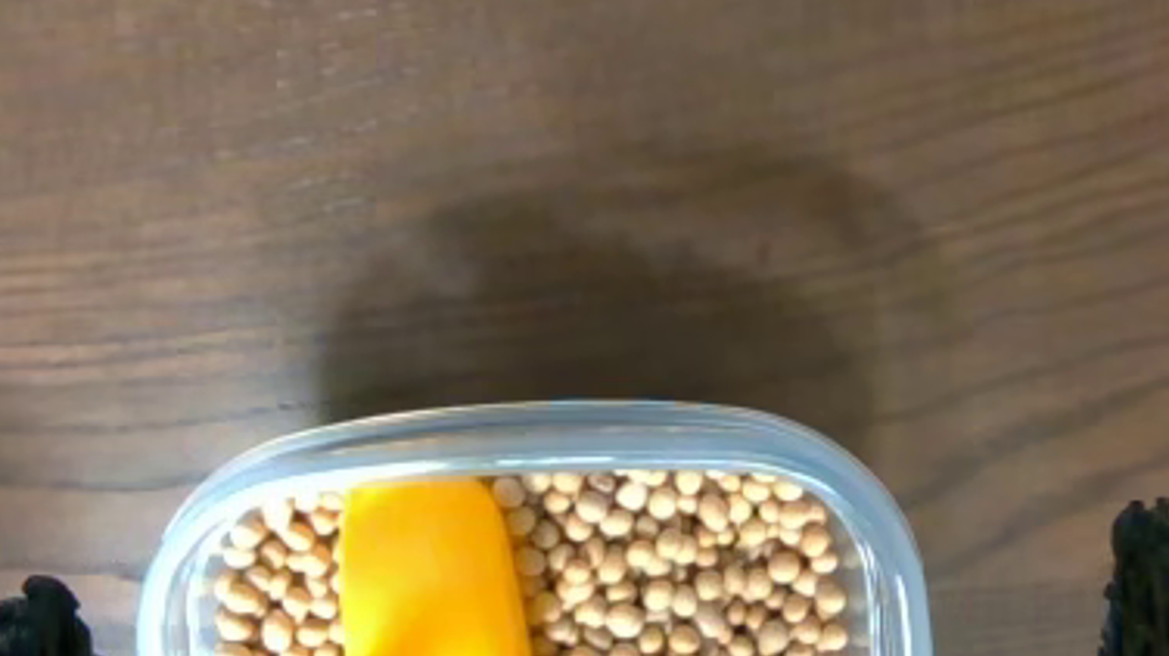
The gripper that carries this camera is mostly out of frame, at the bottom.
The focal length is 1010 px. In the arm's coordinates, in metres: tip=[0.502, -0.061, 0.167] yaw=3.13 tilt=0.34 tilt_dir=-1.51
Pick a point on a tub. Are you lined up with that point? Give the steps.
Tub: pixel (548, 430)
Where the gripper would land: (581, 412)
Gap right in the image ≈ -0.007 m
Gap up in the image ≈ -0.004 m
Image right, in the arm's axes = (cos(yaw), sin(yaw)) = (cos(3.13), sin(3.13)) = (-1.000, 0.012)
Image up, in the arm's axes = (-sin(yaw), cos(yaw)) = (-0.012, -1.000)
Move = gap right · image right + gap up · image up = -0.007 · (-1.000, 0.012) + (-0.004) · (-0.012, -1.000) = (0.007, 0.004) m
New position = tip + move = (0.502, -0.061) + (0.007, 0.004) = (0.509, -0.057) m
Length of the move = √(0.007² + 0.004²) = 0.008 m
Lined up (within 0.02 m)? 0.008 < 0.02, so yes
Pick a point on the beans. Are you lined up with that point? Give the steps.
Beans: pixel (704, 645)
Where the gripper would land: (581, 412)
Gap right in the image ≈ 0.027 m
Gap up in the image ≈ -0.056 m
Image right, in the arm's axes = (cos(yaw), sin(yaw)) = (cos(3.13), sin(3.13)) = (-1.000, 0.012)
Image up, in the arm's axes = (-sin(yaw), cos(yaw)) = (-0.012, -1.000)
Move = gap right · image right + gap up · image up = 0.027 · (-1.000, 0.012) + (-0.056) · (-0.012, -1.000) = (-0.026, 0.056) m
New position = tip + move = (0.502, -0.061) + (-0.026, 0.056) = (0.476, -0.005) m
Length of the move = √((-0.026)² + 0.056²) = 0.062 m
Lined up (within 0.02 m)? 0.062 ≥ 0.02, so no
